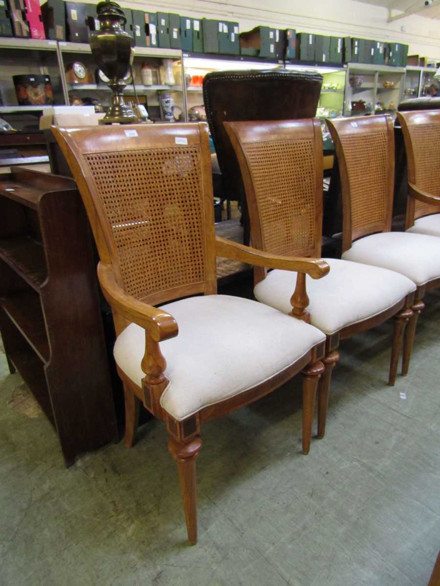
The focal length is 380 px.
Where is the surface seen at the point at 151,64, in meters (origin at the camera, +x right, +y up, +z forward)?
(-0.73, 2.42, 4.05)

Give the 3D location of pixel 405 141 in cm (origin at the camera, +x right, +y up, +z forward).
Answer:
(94, 77, 193)

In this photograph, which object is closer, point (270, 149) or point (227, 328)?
point (227, 328)

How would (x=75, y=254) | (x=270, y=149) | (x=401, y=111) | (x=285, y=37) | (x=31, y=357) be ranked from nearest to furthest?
(x=75, y=254)
(x=270, y=149)
(x=31, y=357)
(x=401, y=111)
(x=285, y=37)

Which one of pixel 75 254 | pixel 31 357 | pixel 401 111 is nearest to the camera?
pixel 75 254

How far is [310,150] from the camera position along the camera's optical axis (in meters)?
1.51

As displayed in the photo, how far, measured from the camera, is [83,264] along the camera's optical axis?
1.12m

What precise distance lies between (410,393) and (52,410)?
4.50 feet

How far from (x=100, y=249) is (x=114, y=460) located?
719 millimetres

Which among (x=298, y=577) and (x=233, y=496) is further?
(x=233, y=496)

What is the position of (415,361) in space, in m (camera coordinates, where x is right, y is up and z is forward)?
(0.92, -0.32, 1.79)

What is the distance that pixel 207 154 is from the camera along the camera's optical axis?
1249 millimetres

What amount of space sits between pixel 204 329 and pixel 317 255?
2.49ft

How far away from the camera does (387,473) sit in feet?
3.93

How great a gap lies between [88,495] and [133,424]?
238 millimetres

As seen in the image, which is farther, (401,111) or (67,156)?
(401,111)

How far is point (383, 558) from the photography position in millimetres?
955

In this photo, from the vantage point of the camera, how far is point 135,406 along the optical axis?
1.23 m

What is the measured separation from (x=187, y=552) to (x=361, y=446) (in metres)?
0.67

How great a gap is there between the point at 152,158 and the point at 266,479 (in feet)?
3.44

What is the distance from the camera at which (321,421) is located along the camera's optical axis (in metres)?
1.32

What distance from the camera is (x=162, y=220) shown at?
1187 millimetres

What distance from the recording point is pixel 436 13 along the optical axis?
733 centimetres
